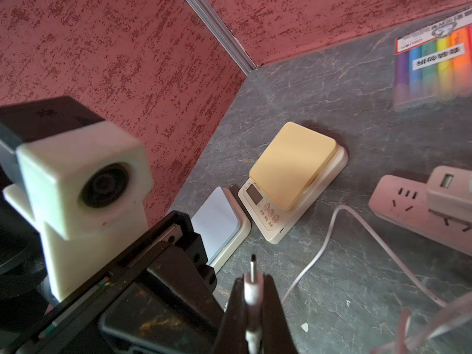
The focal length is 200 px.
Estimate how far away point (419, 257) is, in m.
0.204
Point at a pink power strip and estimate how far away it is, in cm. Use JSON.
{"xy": [397, 202], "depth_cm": 21.4}
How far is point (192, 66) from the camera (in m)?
0.634
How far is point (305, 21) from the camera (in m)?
0.483
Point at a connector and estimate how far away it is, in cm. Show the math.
Location: (451, 199)
Edges: (460, 220), (470, 171)
Size in the image = √((470 − 460)² + (220 − 171)²) = 50 px
Actual size ≈ 4.0 cm
Distance from the camera = focal length × actual size ÷ size in the image = 200 × 4.0 ÷ 50 = 16.0 cm
